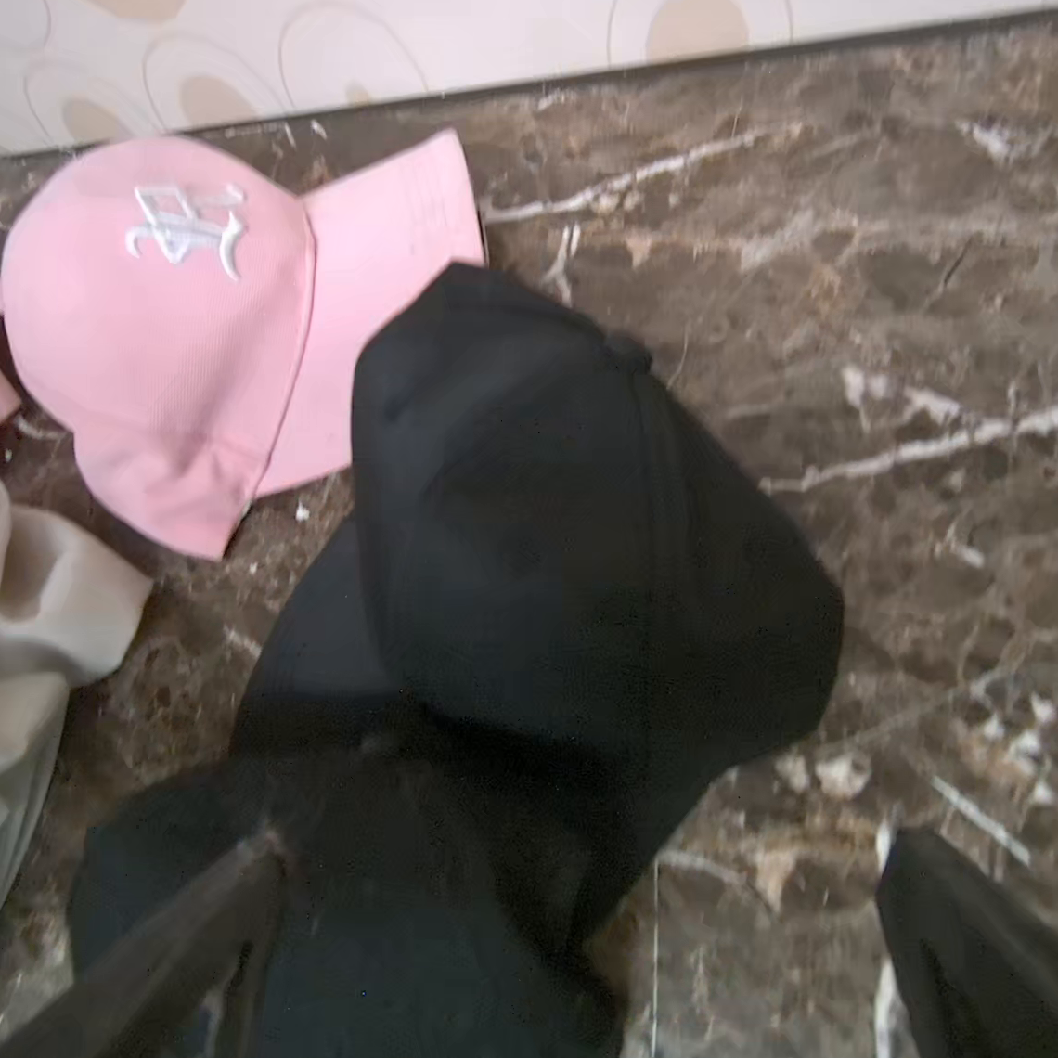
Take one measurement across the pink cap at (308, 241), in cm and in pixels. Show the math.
Physical size ≈ 20.1 cm
Endpoints: (59, 420), (456, 136)
Size in pixels = √((456 - 59)² + (420 - 136)²) = 488 px
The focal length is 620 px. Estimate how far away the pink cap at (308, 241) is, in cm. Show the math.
Depth = focal length · physical size / size in pixels = 620 · 20.1 / 488 = 25.5 cm
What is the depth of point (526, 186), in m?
0.327
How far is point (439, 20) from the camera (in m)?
0.372
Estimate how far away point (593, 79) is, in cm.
35.8
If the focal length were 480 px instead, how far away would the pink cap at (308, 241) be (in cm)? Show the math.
Depth = focal length · physical size / size in pixels = 480 · 20.1 / 488 = 19.8 cm
